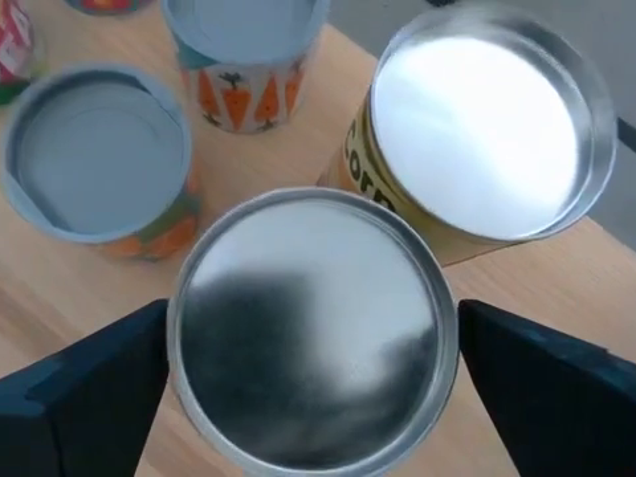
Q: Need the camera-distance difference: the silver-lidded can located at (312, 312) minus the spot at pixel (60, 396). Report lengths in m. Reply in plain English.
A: The silver-lidded can located at (312, 312) is more remote from the camera than the spot at pixel (60, 396) by 0.041 meters.
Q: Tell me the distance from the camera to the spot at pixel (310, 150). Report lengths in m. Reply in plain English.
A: Measured from the camera, the spot at pixel (310, 150) is 0.214 meters away.
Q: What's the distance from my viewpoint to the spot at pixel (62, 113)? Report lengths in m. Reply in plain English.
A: The spot at pixel (62, 113) lies at roughly 0.146 meters from the camera.
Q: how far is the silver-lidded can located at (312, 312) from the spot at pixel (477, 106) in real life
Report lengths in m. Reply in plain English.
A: Between the spot at pixel (477, 106) and the silver-lidded can located at (312, 312), the distance is 0.072 meters.
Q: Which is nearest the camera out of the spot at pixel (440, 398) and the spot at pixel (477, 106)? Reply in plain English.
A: Between the spot at pixel (440, 398) and the spot at pixel (477, 106), the one closer to the camera is the spot at pixel (440, 398).
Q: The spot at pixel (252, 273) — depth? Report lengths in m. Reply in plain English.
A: The z-distance from the camera to the spot at pixel (252, 273) is 0.100 meters.
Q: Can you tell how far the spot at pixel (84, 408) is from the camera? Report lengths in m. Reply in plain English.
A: The camera depth at the spot at pixel (84, 408) is 0.064 meters.
